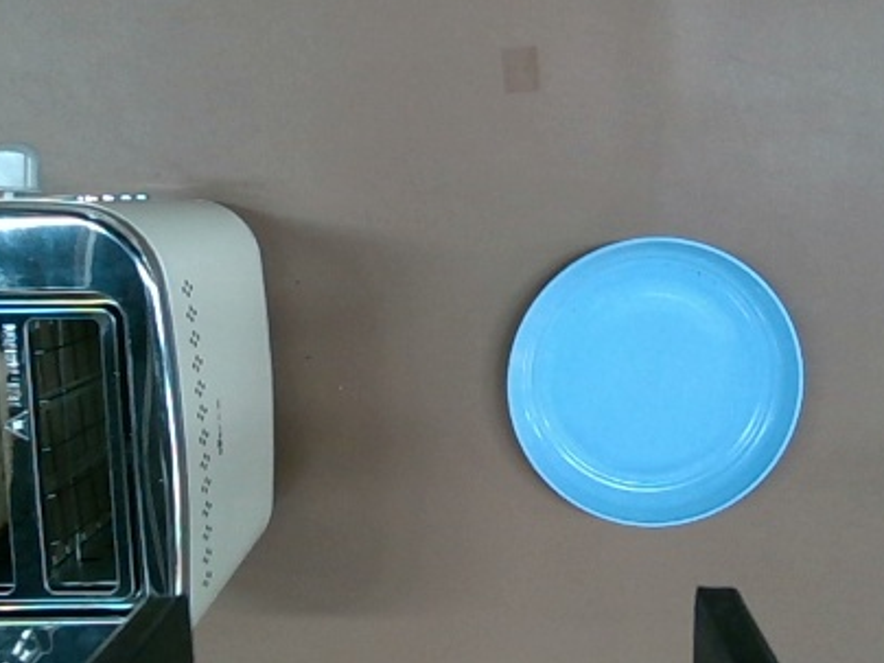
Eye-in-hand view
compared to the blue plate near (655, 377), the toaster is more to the left in this shot.
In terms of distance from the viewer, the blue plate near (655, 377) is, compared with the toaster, farther.
